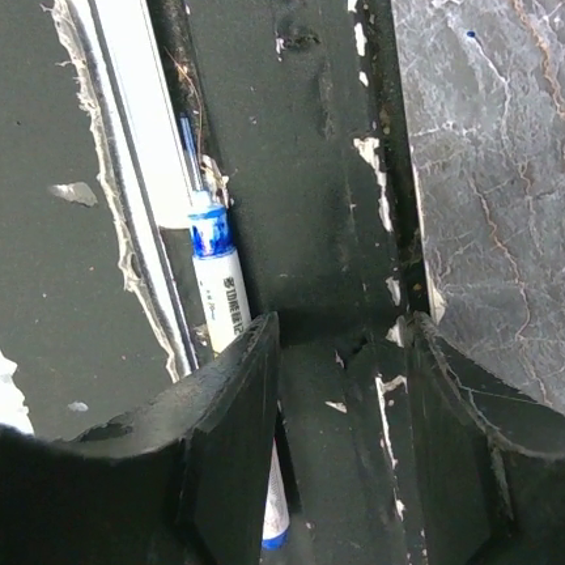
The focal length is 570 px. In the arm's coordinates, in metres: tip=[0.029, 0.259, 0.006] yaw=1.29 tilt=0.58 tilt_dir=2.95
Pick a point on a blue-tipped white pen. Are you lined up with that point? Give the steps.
Blue-tipped white pen: at (217, 267)
Where the gripper would land: (342, 319)
Error right in the image ≈ -0.031 m
Error up in the image ≈ 0.016 m
Image right, in the arm's axes = (cos(yaw), sin(yaw)) = (cos(1.29), sin(1.29)) = (0.277, 0.961)
Image up, in the arm's axes = (-sin(yaw), cos(yaw)) = (-0.961, 0.277)
Move = error right × image right + error up × image up = -0.031 × (0.277, 0.961) + 0.016 × (-0.961, 0.277) = (-0.024, -0.025) m
Goal = tip + move = (0.029, 0.259) + (-0.024, -0.025) = (0.005, 0.234) m
Length of the move = √((-0.024)² + (-0.025)²) = 0.035 m
Lined up (within 0.02 m)? 0.035 ≥ 0.02, so no
